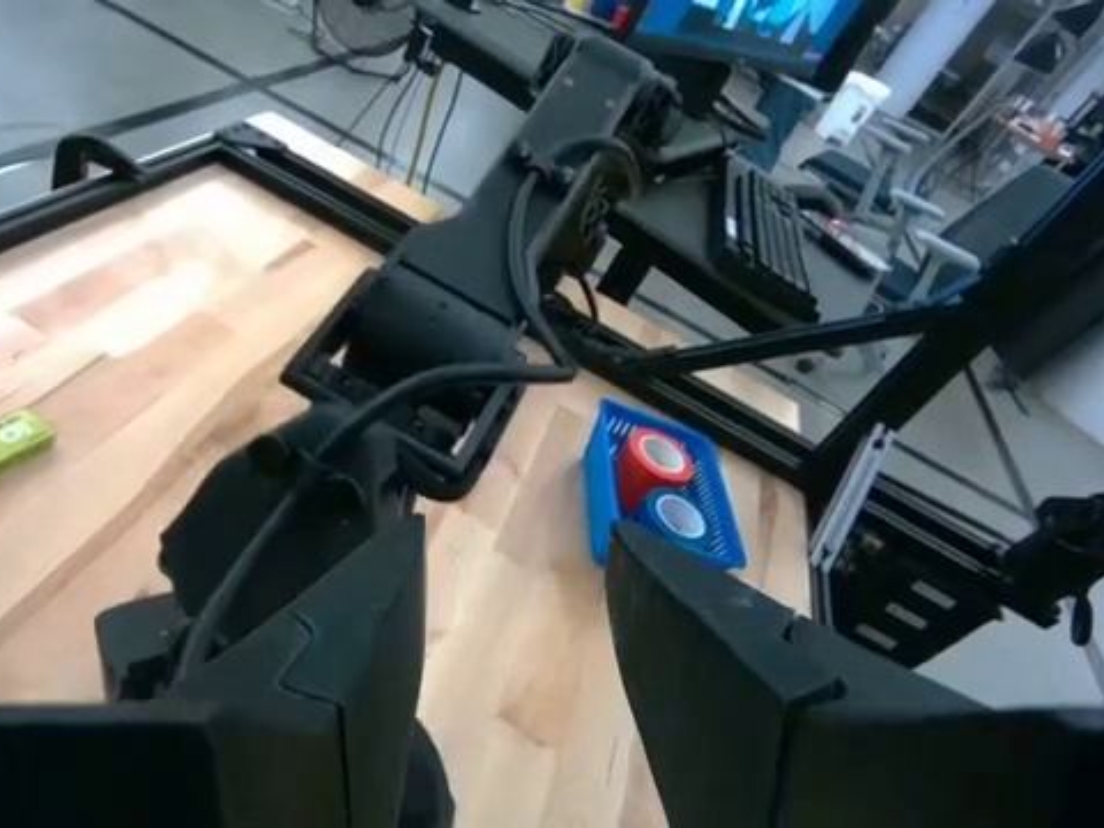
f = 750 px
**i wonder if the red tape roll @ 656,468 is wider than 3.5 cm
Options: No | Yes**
Yes

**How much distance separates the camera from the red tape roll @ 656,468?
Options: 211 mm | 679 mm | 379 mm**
679 mm

